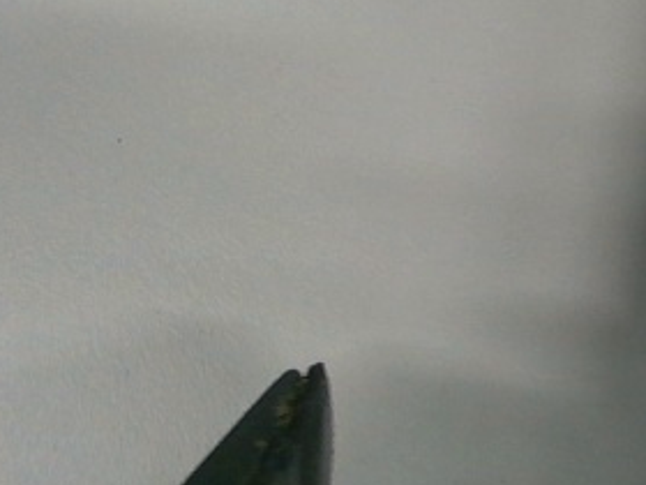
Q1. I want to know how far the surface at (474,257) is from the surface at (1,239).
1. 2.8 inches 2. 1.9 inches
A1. 1

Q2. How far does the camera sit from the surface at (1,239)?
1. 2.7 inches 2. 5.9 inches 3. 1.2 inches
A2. 2

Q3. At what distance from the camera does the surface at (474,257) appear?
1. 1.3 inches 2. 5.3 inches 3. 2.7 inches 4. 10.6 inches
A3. 2

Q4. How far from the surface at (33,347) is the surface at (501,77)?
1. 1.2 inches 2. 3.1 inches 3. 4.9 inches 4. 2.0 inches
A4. 2

